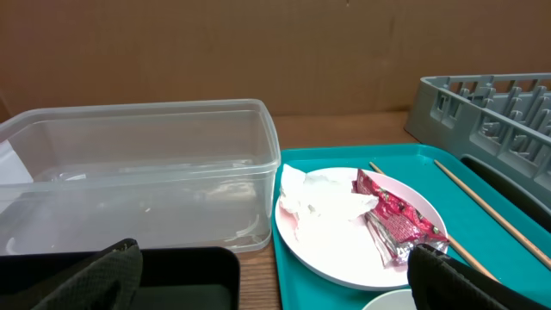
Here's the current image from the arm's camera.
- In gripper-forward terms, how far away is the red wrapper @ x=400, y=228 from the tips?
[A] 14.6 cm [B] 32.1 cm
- [A]
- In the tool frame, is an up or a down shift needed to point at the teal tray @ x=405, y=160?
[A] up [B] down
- [B]
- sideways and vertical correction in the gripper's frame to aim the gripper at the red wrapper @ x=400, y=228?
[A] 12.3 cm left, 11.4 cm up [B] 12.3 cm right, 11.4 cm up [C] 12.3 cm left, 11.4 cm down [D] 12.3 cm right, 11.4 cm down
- [D]
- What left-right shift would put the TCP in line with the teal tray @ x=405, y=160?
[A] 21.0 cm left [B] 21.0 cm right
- [B]
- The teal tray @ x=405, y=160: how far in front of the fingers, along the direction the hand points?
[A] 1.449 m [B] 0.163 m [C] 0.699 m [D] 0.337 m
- [D]
